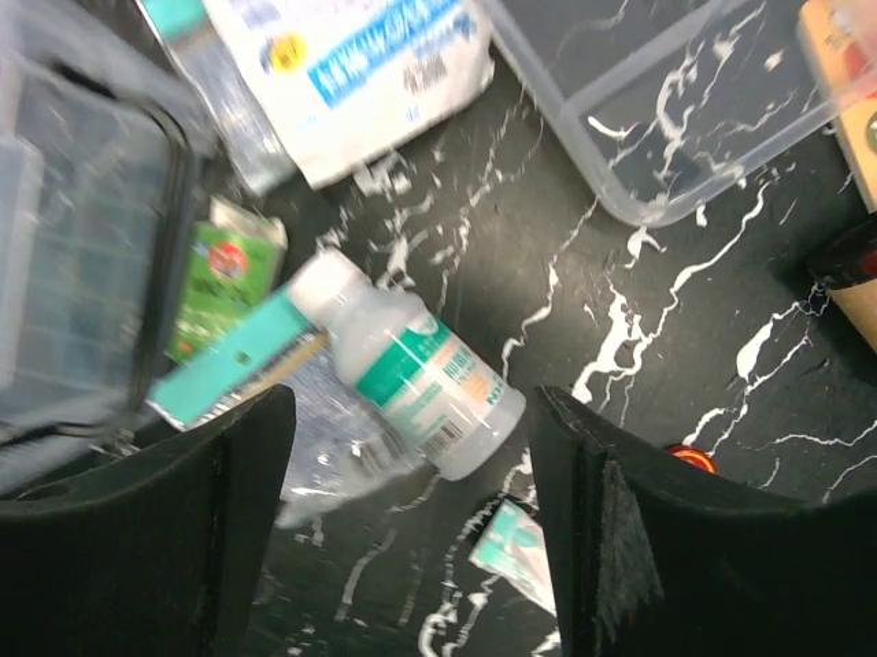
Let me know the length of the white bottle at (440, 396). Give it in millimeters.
101 millimeters

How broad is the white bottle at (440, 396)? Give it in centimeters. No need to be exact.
4 centimeters

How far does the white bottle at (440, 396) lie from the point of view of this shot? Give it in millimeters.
197 millimeters

